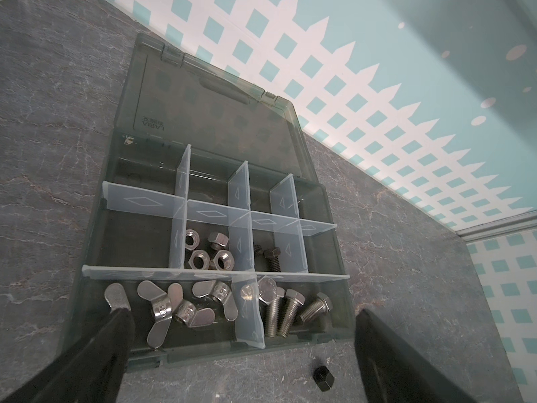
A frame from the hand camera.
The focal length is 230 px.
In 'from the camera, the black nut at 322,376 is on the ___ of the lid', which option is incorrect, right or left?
left
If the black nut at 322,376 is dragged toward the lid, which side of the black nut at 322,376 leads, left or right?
left
